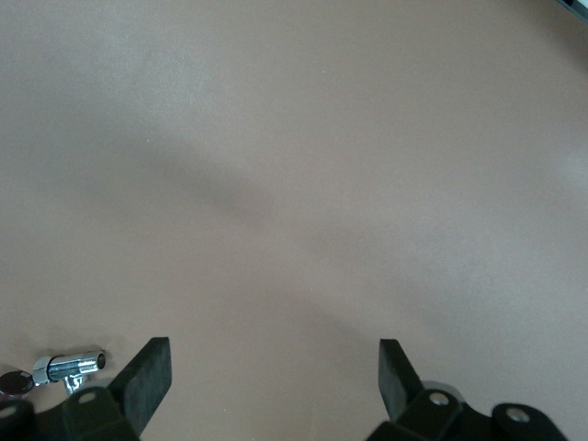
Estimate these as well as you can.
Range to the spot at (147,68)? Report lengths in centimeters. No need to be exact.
30 cm
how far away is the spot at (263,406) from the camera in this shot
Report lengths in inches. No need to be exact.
14 in
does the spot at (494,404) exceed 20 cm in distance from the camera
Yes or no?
yes
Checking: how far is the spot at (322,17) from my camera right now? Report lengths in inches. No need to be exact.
12 in
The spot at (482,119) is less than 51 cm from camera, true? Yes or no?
yes
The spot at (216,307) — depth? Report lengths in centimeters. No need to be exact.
33 cm
